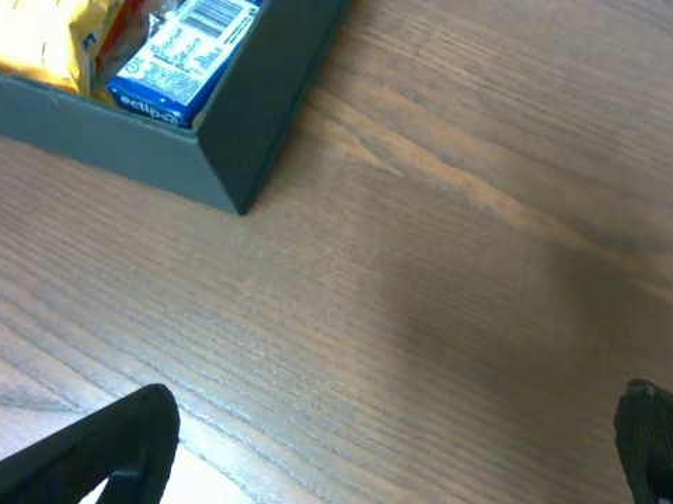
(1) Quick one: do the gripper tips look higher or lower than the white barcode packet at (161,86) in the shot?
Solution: In the shot, the gripper tips appear lower than the white barcode packet at (161,86).
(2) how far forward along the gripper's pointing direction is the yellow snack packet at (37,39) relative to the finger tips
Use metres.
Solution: The yellow snack packet at (37,39) is 0.134 metres ahead.
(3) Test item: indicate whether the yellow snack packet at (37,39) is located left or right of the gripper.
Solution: Left, as far as I can tell.
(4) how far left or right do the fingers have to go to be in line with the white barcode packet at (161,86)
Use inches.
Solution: Should be 3.9 inches left.
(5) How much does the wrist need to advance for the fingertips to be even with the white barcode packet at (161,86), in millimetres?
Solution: Approx. 132 millimetres.
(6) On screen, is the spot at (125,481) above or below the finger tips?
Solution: The spot at (125,481) appears below the finger tips in the frame.
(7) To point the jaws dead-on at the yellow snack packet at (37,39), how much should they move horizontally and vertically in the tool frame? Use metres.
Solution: To center the yellow snack packet at (37,39) on the tool axis, the gripper moves 0.149 metres left and 0.073 metres up.
